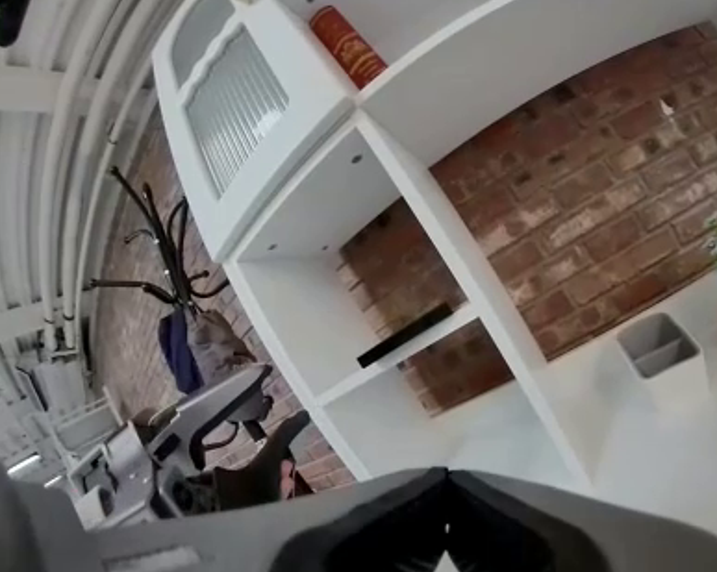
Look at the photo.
| the spot at pixel (x=421, y=410) range from camera | 21.9 in |
| range to the spot at pixel (x=549, y=280) | 18.8 in |
| the spot at pixel (x=538, y=306) camera depth | 19.4 in |
| the spot at pixel (x=312, y=121) or the spot at pixel (x=462, y=258) farther away | The spot at pixel (x=312, y=121) |
| the spot at pixel (x=364, y=145) distance to camera | 14.0 in |
| sensor-to-spot at pixel (x=412, y=282) distance | 25.1 in |
| 3D distance between the spot at pixel (x=549, y=280) and the spot at pixel (x=412, y=282) | 11.9 in |
